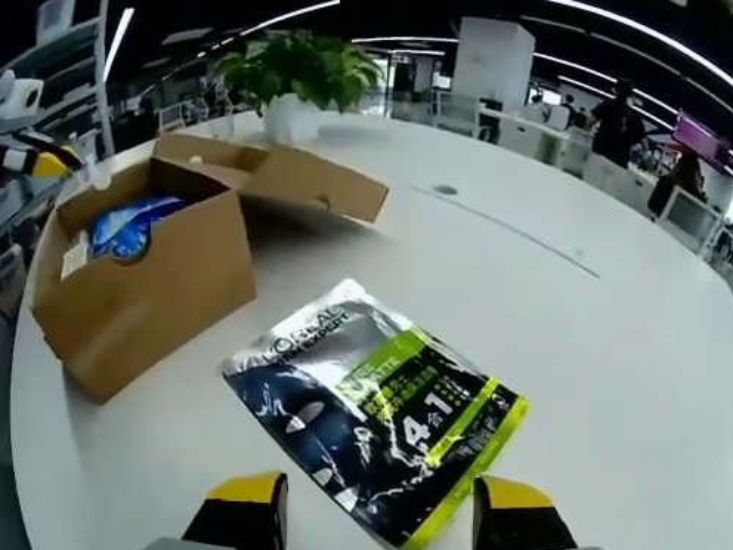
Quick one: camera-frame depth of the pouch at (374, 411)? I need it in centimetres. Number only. 15.8
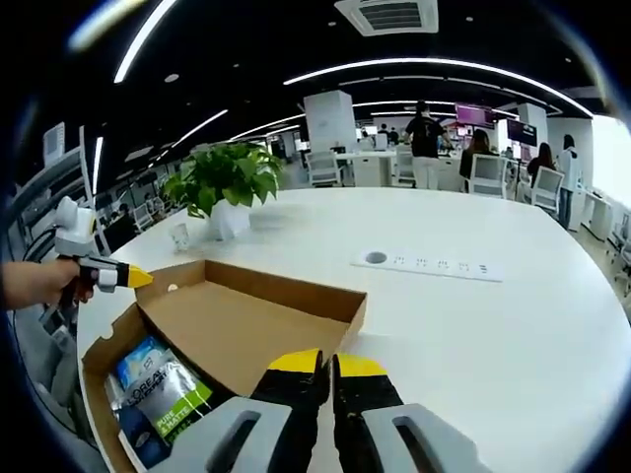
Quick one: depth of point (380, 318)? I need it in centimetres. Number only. 26.3
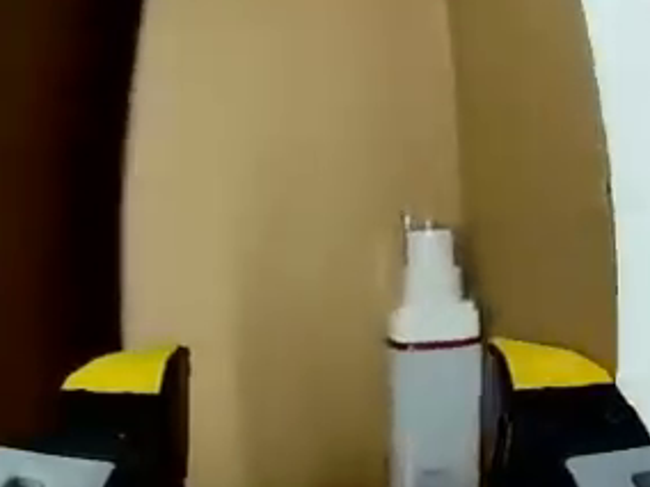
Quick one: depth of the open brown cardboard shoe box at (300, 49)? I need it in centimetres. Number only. 16.8
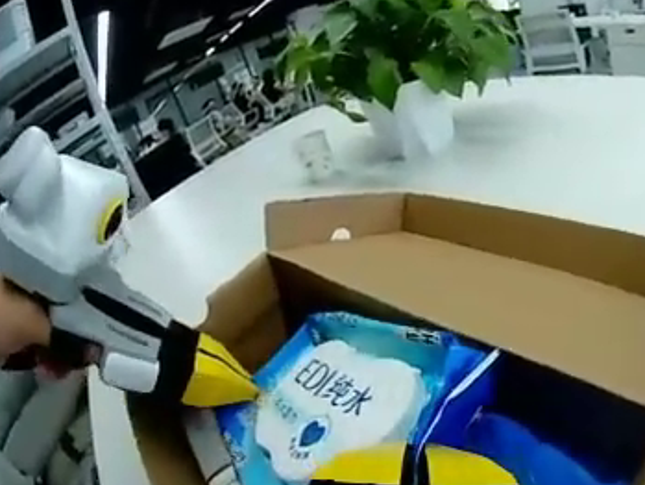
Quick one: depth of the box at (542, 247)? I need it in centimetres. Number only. 26.3
